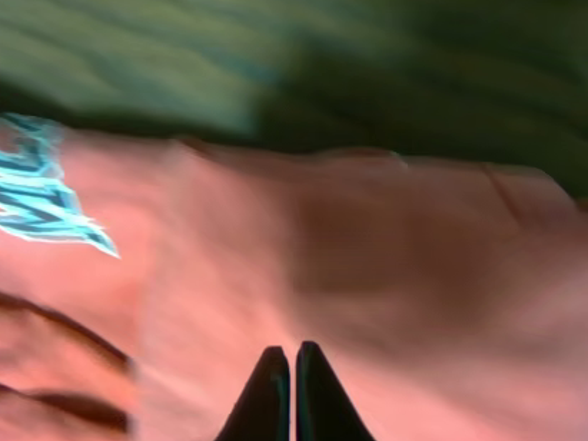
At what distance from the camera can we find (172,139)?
6.91 inches

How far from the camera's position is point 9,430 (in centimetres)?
17.7

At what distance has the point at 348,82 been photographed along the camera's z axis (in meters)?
0.163

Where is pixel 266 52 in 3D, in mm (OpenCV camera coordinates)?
(-10, -60, 165)

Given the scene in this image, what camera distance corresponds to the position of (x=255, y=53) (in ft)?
0.544

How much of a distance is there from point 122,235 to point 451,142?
0.397ft

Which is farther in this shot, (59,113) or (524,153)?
(59,113)

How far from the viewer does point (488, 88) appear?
0.516 feet

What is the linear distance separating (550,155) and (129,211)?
0.479 ft

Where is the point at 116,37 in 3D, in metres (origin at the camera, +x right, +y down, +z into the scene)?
(-0.067, -0.069, 0.172)

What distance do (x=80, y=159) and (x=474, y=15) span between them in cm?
14.1

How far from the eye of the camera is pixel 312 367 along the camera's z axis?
81 millimetres

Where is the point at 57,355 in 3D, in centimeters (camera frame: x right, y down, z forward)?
(-9.2, 5.3, 18.1)

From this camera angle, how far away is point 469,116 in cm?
16.0

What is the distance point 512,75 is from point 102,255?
0.158m

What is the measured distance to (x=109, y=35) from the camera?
172 millimetres

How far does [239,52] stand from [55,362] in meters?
0.139

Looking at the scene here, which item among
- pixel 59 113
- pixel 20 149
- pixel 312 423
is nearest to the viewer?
pixel 312 423

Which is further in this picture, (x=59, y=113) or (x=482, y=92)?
(x=59, y=113)

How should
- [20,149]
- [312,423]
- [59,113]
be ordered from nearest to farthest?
[312,423] → [20,149] → [59,113]

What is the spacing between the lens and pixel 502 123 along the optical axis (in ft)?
0.521

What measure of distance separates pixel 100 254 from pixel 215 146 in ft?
0.190
